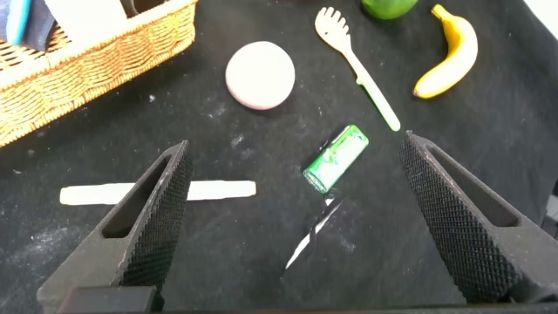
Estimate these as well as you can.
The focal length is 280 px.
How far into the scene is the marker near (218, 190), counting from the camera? 0.252 m
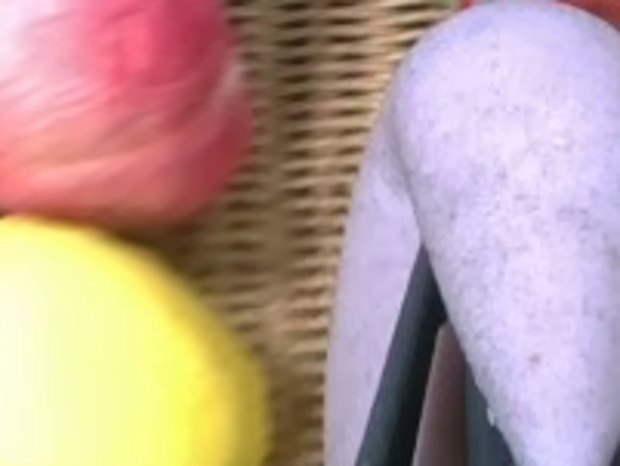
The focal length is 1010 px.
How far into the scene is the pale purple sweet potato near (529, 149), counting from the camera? 0.091 m
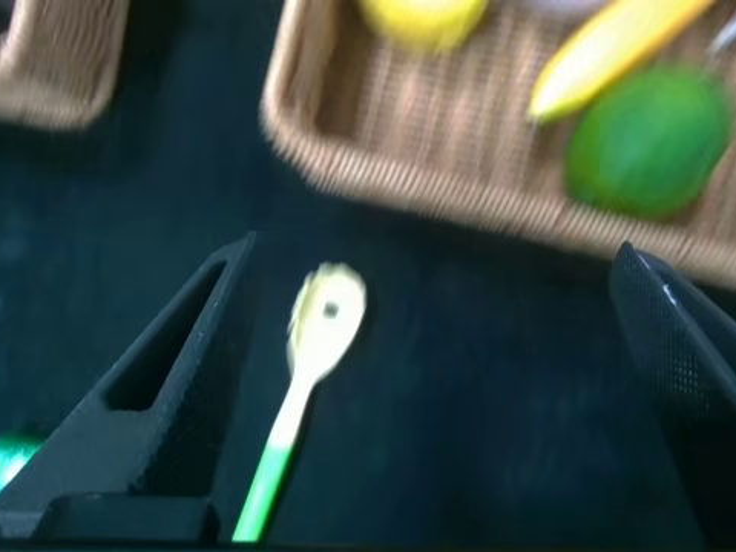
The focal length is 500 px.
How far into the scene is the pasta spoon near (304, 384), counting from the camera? 0.275 m
